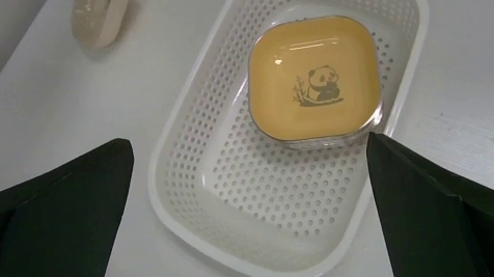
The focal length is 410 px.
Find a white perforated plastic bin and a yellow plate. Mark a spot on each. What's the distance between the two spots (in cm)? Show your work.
White perforated plastic bin: at (269, 209), depth ≈ 48.2 cm
Yellow plate: at (316, 88), depth ≈ 47.8 cm
Difference in the image plane ≈ 15.1 cm
Depth difference = 48.2 − 47.8 = 0.4 cm
Distance = √(difference in the image plane² + depth difference²) = √(15.1² + 0.4²) = 15.1 cm
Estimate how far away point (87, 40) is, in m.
0.64
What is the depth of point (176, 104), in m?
0.48
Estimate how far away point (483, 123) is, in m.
0.44
